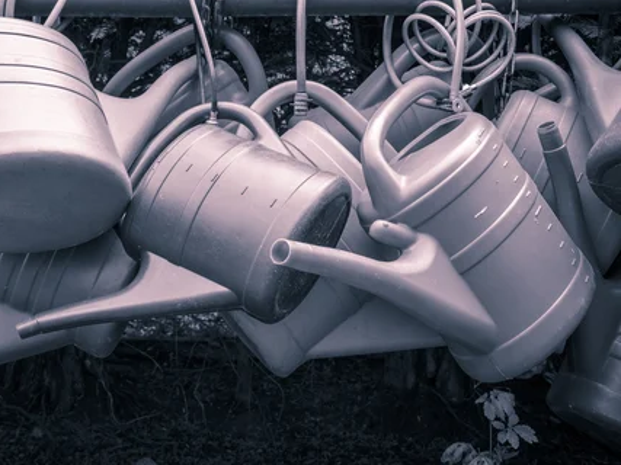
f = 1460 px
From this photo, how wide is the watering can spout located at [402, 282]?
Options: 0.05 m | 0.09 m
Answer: 0.09 m
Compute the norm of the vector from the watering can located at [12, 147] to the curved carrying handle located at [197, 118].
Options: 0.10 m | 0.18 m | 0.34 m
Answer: 0.34 m
